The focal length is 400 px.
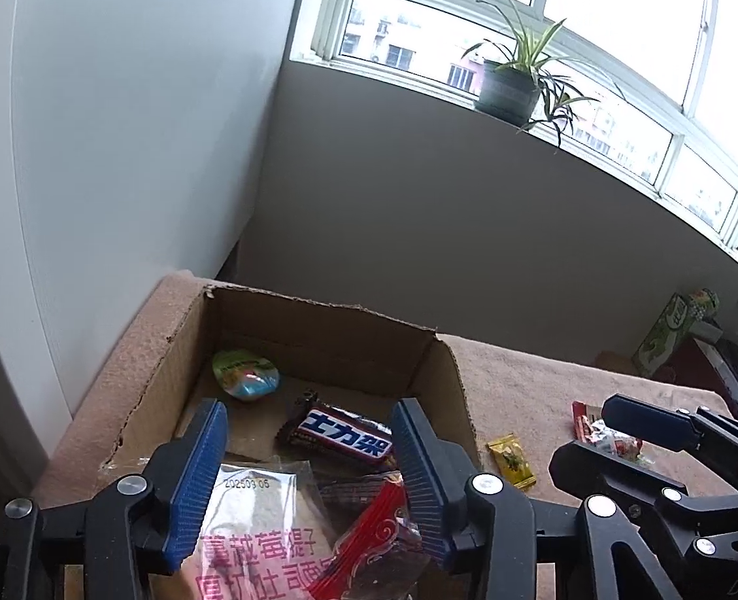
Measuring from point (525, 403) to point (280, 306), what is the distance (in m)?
0.24

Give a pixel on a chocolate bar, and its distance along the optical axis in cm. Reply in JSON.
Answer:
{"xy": [342, 435], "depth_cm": 22.7}

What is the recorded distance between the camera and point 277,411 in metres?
0.25

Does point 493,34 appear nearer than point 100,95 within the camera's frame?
No

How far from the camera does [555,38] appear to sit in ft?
3.86

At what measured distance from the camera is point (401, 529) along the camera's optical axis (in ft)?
0.46

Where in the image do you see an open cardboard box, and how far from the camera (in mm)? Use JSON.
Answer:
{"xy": [317, 313], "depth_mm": 265}

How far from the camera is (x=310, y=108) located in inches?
26.29

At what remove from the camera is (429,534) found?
0.08 meters

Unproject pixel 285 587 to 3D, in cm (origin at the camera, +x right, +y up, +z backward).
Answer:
(-2.7, -10.8, -12.1)

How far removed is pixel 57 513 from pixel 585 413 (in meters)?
0.41

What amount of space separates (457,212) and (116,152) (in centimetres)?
67.6

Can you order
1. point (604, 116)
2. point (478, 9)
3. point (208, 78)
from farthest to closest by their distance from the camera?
1. point (604, 116)
2. point (478, 9)
3. point (208, 78)

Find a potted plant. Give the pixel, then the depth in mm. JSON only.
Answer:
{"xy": [510, 93], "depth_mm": 720}

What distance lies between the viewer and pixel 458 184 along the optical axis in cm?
75.1

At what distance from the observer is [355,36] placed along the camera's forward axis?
1.23 meters

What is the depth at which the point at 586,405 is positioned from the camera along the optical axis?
35.0cm

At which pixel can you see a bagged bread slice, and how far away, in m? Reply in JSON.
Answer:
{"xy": [265, 574], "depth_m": 0.121}

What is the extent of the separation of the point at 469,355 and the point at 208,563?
0.995 ft

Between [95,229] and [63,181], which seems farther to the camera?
[95,229]

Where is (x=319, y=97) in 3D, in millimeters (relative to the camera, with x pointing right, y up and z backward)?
(-80, 364, -658)

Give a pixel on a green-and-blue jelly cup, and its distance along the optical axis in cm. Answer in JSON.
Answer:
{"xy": [245, 376], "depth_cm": 24.4}

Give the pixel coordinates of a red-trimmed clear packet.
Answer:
(369,548)
